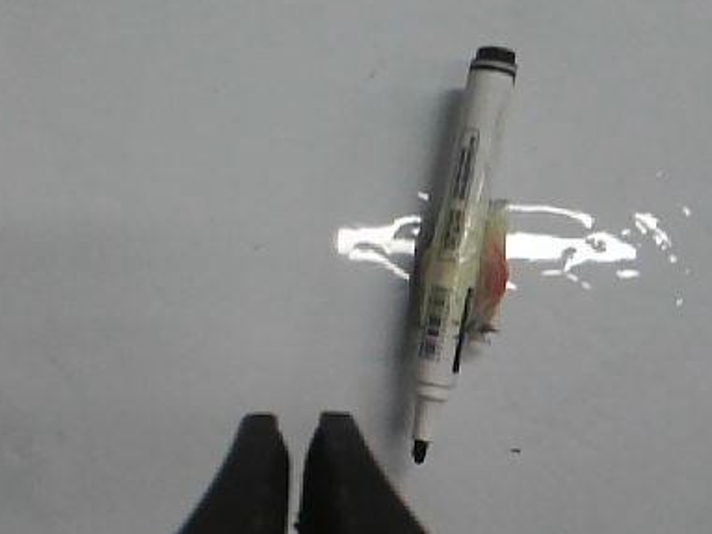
depth of the surface at (x=675, y=320)
Use a full sentence. Answer: From the lens, the surface at (x=675, y=320) is about 326 mm away.
depth of the surface at (x=387, y=283)
Use a full sentence. Answer: From the lens, the surface at (x=387, y=283) is about 317 mm away.
depth of the surface at (x=642, y=181)
Use a full sentence. Answer: From the lens, the surface at (x=642, y=181) is about 323 mm away.
depth of the surface at (x=649, y=142)
Use a full sentence. Answer: From the lens, the surface at (x=649, y=142) is about 323 mm away.
depth of the surface at (x=248, y=307)
Use a full sentence. Answer: From the lens, the surface at (x=248, y=307) is about 313 mm away.
depth of the surface at (x=567, y=190)
Use a full sentence. Answer: From the lens, the surface at (x=567, y=190) is about 322 mm away.
Depth reading at the surface at (x=164, y=56)? Use a full sentence. Answer: Along the camera's viewing axis, the surface at (x=164, y=56) is 309 mm out.
